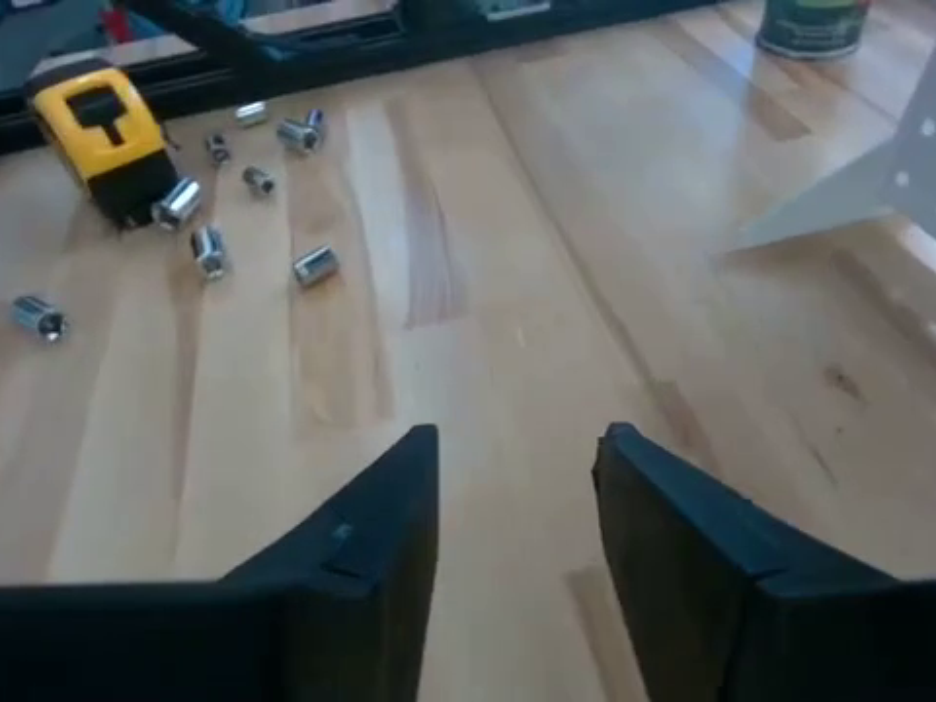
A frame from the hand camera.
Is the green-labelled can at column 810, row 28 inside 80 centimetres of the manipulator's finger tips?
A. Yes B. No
A. Yes

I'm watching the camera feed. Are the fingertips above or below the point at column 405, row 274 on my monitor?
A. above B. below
B. below

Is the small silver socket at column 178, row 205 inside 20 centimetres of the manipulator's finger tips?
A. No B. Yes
A. No

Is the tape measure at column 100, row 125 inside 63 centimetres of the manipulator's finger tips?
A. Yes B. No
A. Yes

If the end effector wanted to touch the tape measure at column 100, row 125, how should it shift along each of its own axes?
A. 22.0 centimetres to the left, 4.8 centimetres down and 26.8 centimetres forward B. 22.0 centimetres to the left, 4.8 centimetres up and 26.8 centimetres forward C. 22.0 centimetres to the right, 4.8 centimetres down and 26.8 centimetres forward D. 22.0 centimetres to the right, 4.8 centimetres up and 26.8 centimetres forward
B. 22.0 centimetres to the left, 4.8 centimetres up and 26.8 centimetres forward

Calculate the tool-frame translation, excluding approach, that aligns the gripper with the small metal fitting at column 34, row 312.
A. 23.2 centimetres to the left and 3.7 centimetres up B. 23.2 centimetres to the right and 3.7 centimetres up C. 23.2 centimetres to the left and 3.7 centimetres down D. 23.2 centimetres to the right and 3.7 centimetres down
C. 23.2 centimetres to the left and 3.7 centimetres down

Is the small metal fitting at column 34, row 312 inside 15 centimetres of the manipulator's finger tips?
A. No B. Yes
A. No

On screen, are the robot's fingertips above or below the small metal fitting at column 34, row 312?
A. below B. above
A. below

